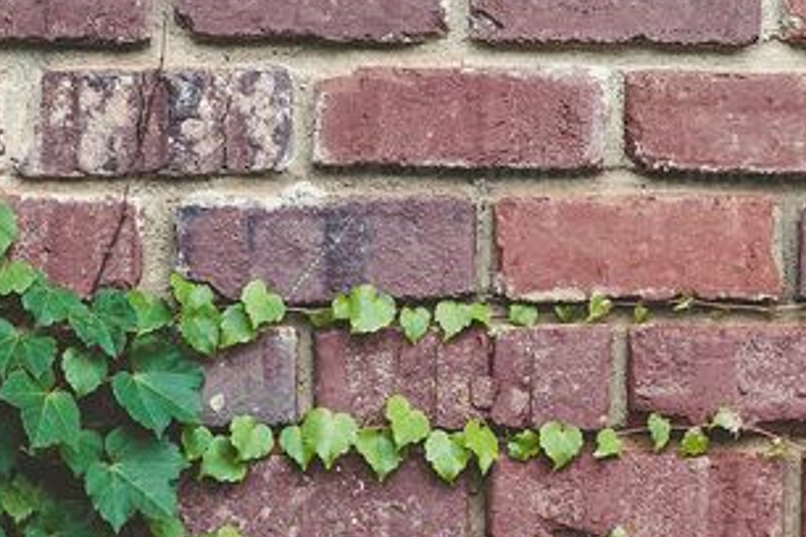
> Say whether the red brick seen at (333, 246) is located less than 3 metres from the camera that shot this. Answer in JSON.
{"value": true}
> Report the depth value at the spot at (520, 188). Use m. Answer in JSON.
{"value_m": 1.47}
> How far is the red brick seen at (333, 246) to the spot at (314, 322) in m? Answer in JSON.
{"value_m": 0.05}
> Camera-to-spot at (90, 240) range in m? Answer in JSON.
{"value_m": 1.46}
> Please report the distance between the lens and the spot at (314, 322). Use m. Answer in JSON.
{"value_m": 1.47}
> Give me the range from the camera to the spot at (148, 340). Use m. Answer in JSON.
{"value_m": 1.44}
